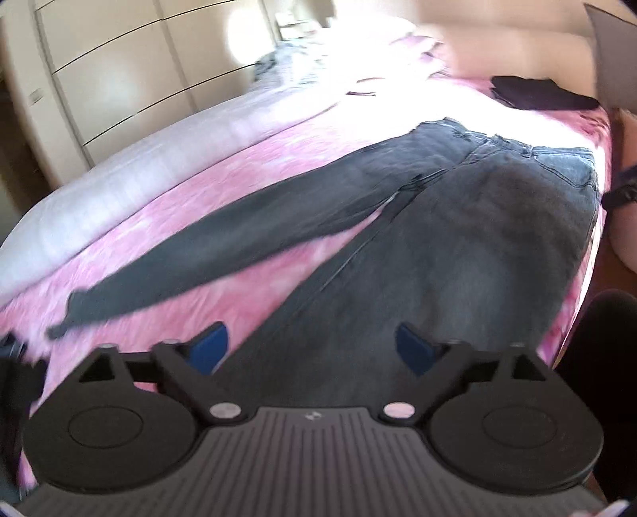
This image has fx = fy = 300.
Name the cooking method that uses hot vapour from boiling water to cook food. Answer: Steaming
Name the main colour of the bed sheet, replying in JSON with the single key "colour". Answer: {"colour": "pink"}
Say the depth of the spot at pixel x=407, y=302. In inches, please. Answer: 9.9 inches
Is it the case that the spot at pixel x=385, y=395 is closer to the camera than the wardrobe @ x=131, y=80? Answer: yep
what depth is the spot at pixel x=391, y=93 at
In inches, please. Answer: 37.3 inches
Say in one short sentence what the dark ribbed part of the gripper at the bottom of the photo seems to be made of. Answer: It seems to be made of plastic.
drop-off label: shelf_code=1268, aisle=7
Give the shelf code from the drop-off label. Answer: Shelf code 1268
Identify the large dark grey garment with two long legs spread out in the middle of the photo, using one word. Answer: Jeans
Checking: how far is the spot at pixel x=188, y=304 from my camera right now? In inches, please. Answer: 13.8 inches
